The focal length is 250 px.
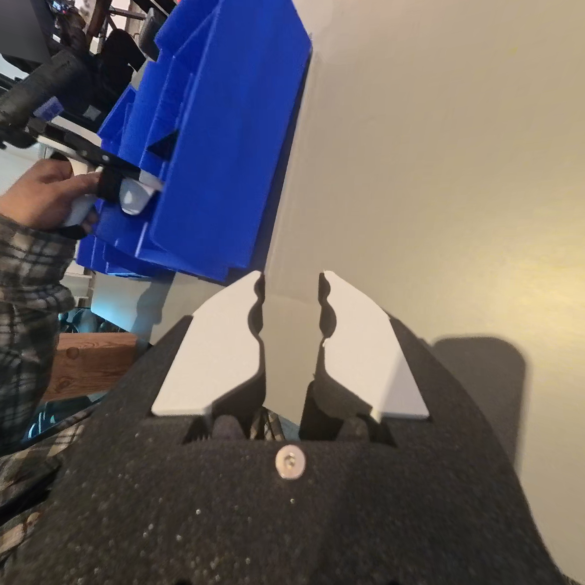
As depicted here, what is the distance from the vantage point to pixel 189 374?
71mm

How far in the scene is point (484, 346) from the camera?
0.15 m

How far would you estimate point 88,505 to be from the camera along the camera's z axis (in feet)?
0.15

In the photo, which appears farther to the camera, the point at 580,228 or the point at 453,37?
the point at 453,37

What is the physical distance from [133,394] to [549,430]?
193 mm

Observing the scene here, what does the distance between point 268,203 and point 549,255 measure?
0.25 metres

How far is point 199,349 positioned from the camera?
7.9cm

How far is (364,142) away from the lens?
0.22 meters

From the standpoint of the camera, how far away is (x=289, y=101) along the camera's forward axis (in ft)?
0.84

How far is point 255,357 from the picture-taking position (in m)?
0.08

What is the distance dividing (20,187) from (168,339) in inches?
13.57

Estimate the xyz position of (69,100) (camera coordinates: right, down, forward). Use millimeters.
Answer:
(-257, -221, 283)

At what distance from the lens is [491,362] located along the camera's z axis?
0.15 metres

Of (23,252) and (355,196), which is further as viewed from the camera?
(23,252)

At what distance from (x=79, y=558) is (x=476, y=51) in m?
0.29

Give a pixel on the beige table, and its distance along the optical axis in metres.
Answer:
[443, 158], 0.176 metres

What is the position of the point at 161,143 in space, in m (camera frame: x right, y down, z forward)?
(-0.169, -0.192, 0.315)

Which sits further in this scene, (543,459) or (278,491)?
(543,459)
